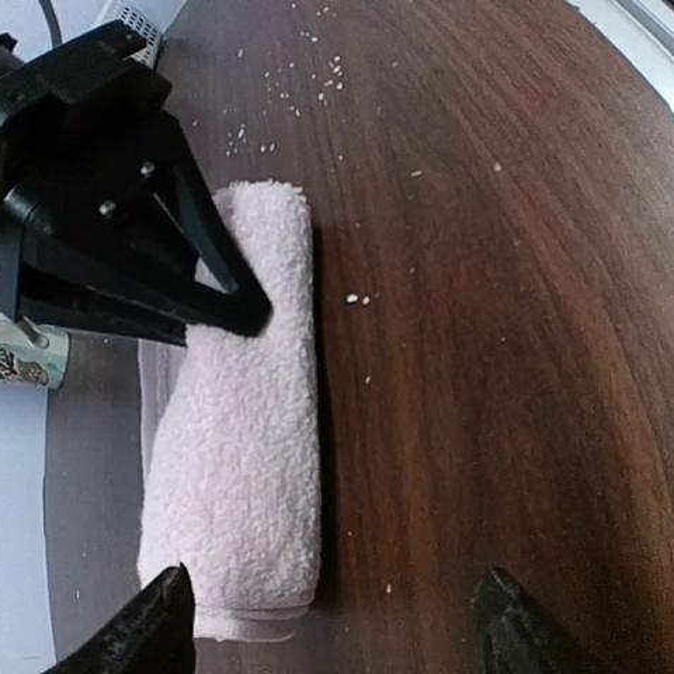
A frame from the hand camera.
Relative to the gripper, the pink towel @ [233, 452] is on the left.
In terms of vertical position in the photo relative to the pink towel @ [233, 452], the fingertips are further down.
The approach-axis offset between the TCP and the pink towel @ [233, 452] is 46 mm.
